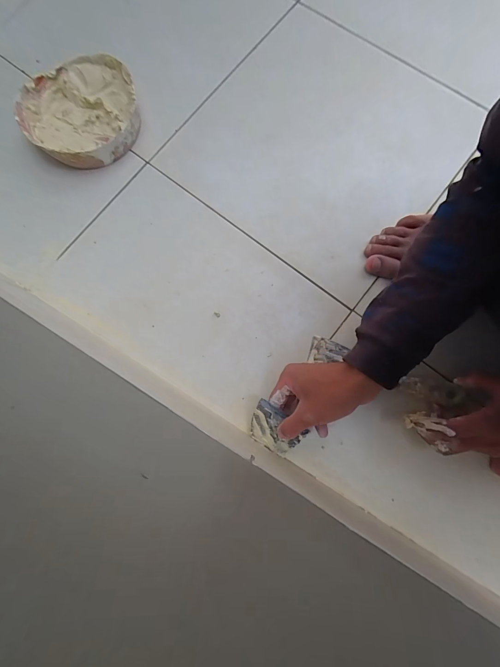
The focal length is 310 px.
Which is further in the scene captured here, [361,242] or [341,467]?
[361,242]

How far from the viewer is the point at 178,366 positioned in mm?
444

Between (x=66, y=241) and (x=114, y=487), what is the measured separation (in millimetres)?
375

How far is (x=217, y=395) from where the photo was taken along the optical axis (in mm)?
438

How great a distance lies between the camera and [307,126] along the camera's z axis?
1.660 ft

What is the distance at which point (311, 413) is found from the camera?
33.3cm

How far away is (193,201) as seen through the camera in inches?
19.23

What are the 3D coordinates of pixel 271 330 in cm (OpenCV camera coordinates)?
(3.1, -0.4, 44.6)

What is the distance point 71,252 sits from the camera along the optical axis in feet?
1.603

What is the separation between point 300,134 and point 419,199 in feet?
0.702

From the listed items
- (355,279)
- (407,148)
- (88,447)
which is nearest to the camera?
(88,447)

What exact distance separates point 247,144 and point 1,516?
0.590 m

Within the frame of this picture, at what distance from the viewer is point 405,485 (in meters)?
0.410

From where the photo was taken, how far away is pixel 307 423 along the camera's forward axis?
1.117 ft

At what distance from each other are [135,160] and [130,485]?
1.587 feet

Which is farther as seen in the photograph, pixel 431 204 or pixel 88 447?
pixel 431 204

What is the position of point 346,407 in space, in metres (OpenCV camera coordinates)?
(0.101, 0.077, 0.324)

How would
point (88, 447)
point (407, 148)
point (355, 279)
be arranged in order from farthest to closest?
point (407, 148), point (355, 279), point (88, 447)

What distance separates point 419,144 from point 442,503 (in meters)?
0.540

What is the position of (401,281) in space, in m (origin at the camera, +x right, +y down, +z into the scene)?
(0.153, -0.052, 0.314)

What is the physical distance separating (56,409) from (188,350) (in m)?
0.175

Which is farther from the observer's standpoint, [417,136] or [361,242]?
[417,136]

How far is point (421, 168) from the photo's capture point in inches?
19.49
